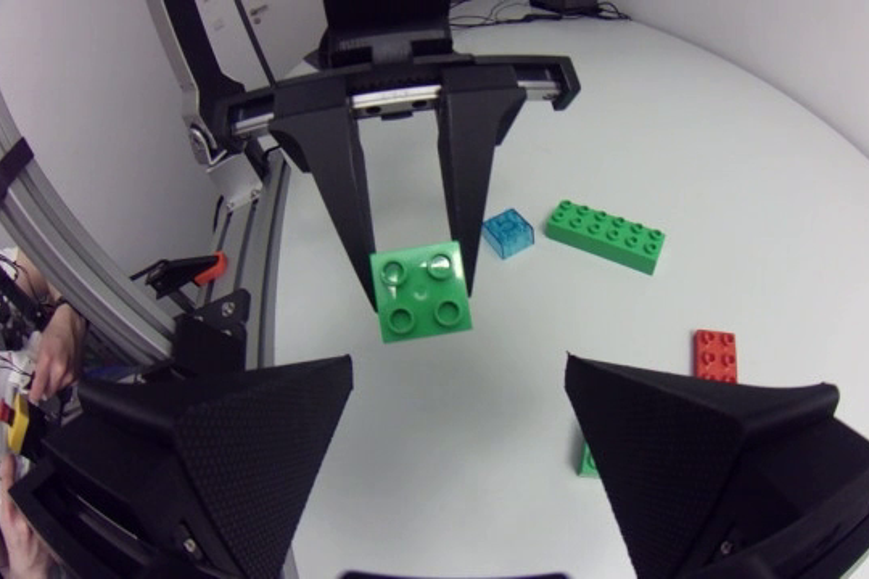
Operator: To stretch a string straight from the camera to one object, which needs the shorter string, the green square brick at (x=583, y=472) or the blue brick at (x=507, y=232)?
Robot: the green square brick
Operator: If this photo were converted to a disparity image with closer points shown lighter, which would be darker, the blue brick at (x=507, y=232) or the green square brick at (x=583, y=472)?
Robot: the blue brick
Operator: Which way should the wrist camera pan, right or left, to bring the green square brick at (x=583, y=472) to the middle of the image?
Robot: right
